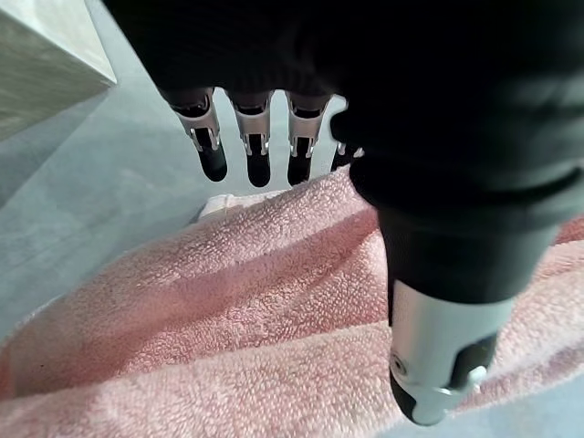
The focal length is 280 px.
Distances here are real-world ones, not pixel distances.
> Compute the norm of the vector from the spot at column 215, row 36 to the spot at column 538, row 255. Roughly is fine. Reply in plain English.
I'd say 0.09 m.
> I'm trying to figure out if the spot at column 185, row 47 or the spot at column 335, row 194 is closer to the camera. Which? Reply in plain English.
The spot at column 185, row 47.
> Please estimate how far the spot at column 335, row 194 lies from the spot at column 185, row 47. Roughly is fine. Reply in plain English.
My estimate is 0.09 m.
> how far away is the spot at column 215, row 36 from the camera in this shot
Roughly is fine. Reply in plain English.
Depth: 0.06 m.
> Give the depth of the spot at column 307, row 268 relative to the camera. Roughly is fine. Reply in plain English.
0.15 m, roughly.
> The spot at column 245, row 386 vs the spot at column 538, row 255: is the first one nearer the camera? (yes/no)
no
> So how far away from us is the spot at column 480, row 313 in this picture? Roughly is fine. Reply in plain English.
Looks like 0.07 m.
